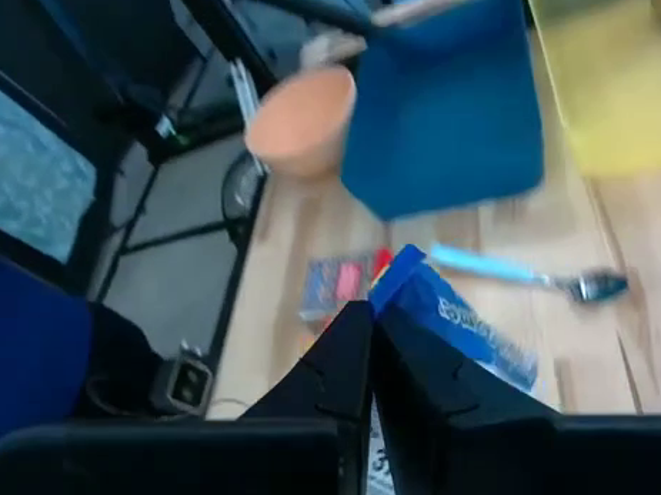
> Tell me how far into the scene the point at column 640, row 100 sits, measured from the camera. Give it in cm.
About 42 cm from the camera.
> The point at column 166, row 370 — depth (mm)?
I'd estimate 440 mm.
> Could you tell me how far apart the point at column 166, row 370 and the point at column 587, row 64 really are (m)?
Roughly 0.52 m.
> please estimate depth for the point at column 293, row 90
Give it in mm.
About 596 mm.
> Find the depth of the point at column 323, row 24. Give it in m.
The point at column 323, row 24 sits about 0.58 m away.
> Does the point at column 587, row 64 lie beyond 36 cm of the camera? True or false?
true
